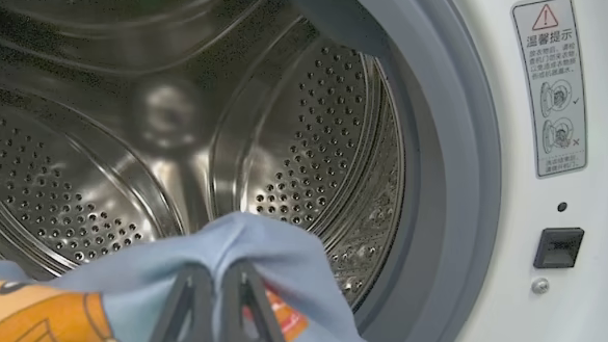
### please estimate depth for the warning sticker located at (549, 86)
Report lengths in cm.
23.5

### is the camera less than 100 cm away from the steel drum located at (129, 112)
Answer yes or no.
Yes.

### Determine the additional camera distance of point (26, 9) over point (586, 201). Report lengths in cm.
17.1

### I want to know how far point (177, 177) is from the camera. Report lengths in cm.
53.0

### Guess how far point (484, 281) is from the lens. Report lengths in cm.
26.5

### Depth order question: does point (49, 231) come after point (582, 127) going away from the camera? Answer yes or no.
Yes.

